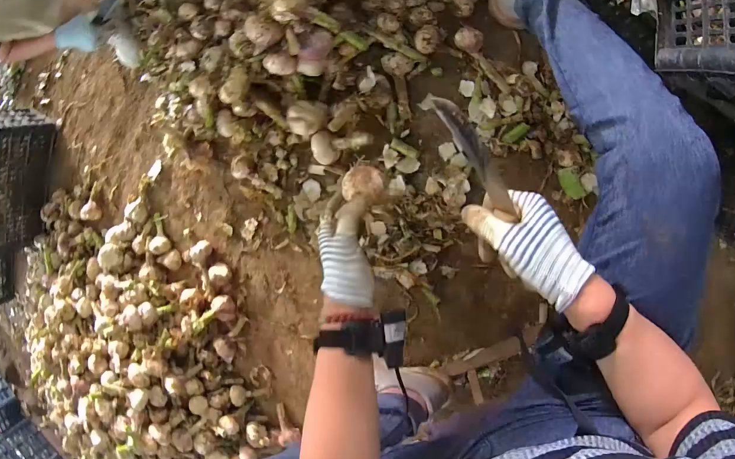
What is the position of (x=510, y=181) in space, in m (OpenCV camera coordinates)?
(0.245, -0.085, 0.586)

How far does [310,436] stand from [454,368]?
0.356 m

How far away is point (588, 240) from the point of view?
0.354 metres

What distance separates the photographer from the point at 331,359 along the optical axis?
362 mm

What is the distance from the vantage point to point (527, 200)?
0.305 meters

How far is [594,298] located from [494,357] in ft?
1.341

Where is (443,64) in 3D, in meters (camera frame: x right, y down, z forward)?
(0.133, -0.280, 0.560)

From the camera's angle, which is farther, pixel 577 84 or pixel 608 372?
pixel 577 84

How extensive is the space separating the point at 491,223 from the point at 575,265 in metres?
0.085

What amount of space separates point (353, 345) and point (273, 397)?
1.548ft

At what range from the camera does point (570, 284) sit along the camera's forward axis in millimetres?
271

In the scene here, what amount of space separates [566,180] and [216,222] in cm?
66.4

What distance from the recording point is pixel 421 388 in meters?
0.567

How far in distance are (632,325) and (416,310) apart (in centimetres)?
41.7

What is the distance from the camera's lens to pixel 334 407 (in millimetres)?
329

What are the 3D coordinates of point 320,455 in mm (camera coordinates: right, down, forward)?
(-43, 223, 306)

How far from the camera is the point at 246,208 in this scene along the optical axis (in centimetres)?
67.7

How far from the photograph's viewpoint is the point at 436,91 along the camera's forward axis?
1.877 feet

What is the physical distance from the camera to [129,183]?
736 mm
